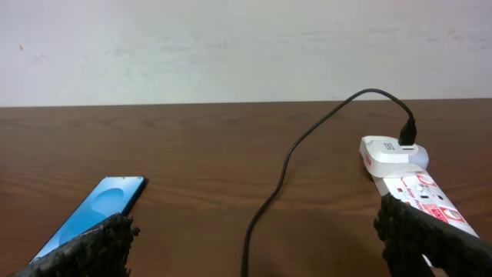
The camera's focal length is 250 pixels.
Q: How much do the fingers need to go left or right to get in line with the phone @ (111, 198)? No need to be exact.
A: Left 19 cm
Q: how far do I still have to push forward to be even with the phone @ (111, 198)
No need to be exact.
A: 21 cm
